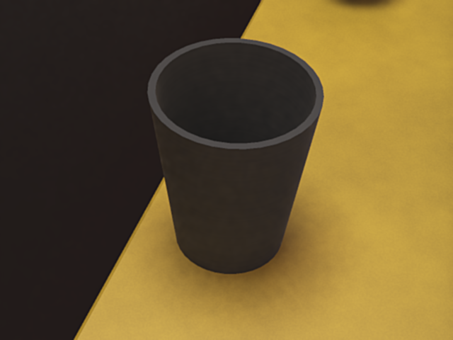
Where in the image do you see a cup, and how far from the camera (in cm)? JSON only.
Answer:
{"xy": [233, 180], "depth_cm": 35.8}

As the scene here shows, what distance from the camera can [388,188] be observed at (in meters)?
0.450

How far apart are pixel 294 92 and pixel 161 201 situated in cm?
9.0

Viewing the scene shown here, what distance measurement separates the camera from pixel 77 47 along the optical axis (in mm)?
1120

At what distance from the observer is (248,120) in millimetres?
413

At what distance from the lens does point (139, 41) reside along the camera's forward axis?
4.360 ft

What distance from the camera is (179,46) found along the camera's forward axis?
152.0 centimetres

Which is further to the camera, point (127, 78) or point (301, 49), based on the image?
point (127, 78)

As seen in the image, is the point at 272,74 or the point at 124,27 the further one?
the point at 124,27

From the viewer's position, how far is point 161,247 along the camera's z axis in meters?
0.418

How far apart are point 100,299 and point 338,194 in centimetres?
12.5

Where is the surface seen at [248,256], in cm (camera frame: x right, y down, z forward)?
(0.9, 3.7, 40.0)

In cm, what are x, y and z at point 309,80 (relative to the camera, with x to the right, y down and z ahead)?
(3.3, -3.6, 37.8)

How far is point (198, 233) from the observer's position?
391 mm

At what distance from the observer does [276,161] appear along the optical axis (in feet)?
1.165

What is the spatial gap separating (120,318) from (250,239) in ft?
0.206

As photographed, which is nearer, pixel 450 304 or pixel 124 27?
pixel 450 304

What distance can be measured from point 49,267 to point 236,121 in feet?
2.737
